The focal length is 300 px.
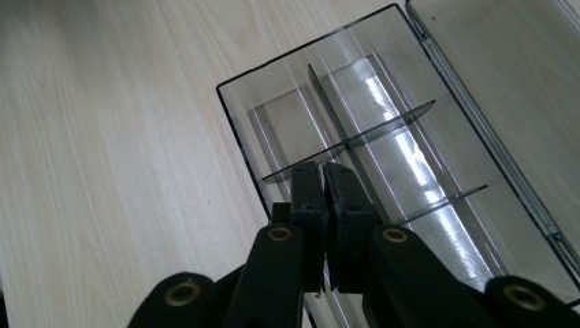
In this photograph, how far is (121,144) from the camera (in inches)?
9.27

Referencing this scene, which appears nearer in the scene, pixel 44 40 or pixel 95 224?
pixel 95 224

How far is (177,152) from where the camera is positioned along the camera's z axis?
0.228 meters

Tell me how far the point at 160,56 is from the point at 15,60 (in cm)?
14.2

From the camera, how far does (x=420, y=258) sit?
0.061 metres

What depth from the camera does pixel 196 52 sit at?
0.244 metres

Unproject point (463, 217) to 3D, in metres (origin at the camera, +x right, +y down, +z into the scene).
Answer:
(0.111, 0.034, 0.188)

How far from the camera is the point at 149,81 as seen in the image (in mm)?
245

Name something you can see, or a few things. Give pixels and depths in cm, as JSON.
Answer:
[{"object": "lid", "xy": [506, 62], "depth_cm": 20.4}, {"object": "box", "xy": [274, 123], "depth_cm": 21.9}]

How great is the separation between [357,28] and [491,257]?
0.538 ft

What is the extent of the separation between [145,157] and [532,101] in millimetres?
279

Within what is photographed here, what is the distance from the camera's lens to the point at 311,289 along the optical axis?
0.260 feet

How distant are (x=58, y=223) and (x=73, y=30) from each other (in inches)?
6.82

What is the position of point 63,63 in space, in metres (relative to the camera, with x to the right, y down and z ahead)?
(-0.200, -0.090, 0.261)

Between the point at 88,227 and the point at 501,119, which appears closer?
the point at 501,119

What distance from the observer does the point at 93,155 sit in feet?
0.777

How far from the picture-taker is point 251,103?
223mm
